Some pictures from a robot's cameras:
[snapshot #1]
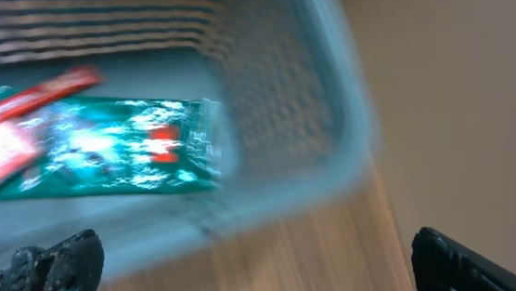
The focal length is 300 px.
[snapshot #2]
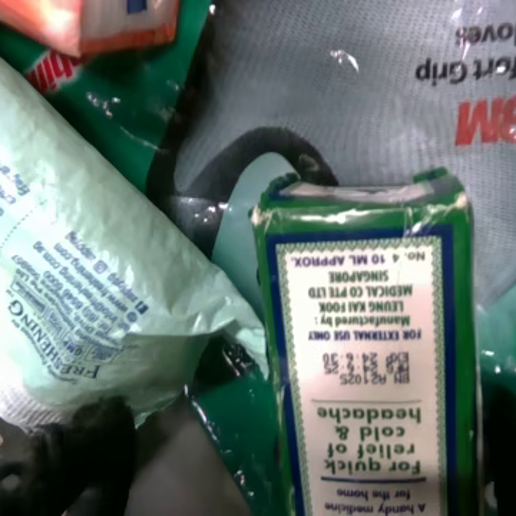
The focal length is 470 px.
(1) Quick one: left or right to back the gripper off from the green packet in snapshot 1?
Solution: Right
